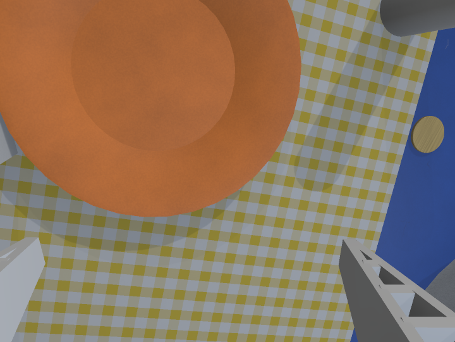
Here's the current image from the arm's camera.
Which horizontal and vertical shift centers the end effector on the plate @ (148, 95)? Tell me briefly. 1.2 inches to the left and 0.5 inches up, roughly.
Looking at the image, is the coin @ (427, 134) situated on the gripper's left or right? Tell me briefly. My answer: right.
how far do I still have to push forward to be even with the surface at (245, 308)
Tell me briefly. Roughly 3.5 inches.
What's the vertical misalignment between the gripper heading and the surface at (428, 289), seen in the wrist cam? Answer in a sentence. Shift 4.4 inches down to line up.
Work out how much the end effector should move sideways and vertically to point at the surface at (245, 308). Answer in a sentence. You'd go 0.8 inches to the right and 4.4 inches down.
